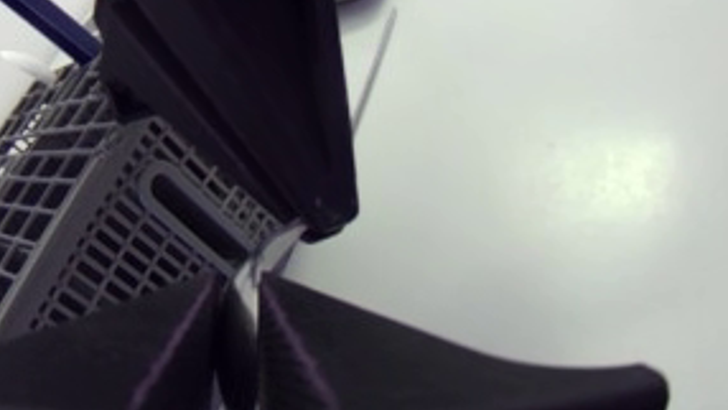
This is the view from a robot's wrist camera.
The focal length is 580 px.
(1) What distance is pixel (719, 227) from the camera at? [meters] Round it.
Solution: 0.19m.
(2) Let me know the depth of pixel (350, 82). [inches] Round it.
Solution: 14in.
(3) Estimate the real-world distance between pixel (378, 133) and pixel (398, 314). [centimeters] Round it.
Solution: 11cm.
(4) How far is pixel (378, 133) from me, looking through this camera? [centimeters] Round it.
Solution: 31cm.
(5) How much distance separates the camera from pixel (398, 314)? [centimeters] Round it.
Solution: 24cm.
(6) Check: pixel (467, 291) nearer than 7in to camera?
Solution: No.
